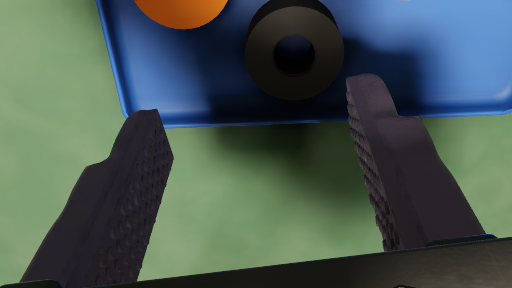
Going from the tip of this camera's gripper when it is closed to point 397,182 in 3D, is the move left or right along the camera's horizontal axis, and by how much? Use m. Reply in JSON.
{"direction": "right", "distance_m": 0.029}

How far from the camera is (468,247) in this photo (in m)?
0.06

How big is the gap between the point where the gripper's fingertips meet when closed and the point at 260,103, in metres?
0.10

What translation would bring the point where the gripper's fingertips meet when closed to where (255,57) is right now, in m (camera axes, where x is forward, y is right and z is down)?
(0.065, 0.000, -0.032)

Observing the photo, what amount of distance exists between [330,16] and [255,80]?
0.04m

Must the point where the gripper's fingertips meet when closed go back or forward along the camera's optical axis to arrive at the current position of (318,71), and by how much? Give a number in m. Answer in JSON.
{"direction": "forward", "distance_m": 0.068}

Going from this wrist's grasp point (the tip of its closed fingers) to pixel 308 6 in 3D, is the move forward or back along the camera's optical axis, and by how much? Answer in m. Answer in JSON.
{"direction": "forward", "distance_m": 0.054}

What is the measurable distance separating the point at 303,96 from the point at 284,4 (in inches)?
1.75

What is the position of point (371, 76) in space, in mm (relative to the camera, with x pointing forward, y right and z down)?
(139, 34, -20)

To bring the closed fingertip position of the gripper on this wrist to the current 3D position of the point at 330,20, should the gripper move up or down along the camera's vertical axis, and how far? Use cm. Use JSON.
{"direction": "up", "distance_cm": 4.7}

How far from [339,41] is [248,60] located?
0.04 meters

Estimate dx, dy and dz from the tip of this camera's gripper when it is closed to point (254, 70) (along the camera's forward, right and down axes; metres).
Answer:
(0.069, 0.000, -0.027)

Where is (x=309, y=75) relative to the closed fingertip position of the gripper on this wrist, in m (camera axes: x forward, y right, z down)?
(0.069, 0.025, -0.024)

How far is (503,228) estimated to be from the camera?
0.30m

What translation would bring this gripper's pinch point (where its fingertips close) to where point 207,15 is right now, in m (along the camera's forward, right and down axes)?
(0.055, -0.021, -0.049)

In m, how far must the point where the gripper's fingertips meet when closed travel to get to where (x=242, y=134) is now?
0.12

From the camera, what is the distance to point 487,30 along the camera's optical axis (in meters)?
0.23

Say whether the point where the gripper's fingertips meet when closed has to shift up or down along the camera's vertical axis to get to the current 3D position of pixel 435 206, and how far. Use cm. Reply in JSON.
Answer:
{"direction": "down", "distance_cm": 2.0}

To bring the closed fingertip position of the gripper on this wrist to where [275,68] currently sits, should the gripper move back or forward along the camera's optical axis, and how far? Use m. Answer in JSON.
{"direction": "forward", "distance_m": 0.068}

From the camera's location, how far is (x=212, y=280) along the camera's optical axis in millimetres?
66
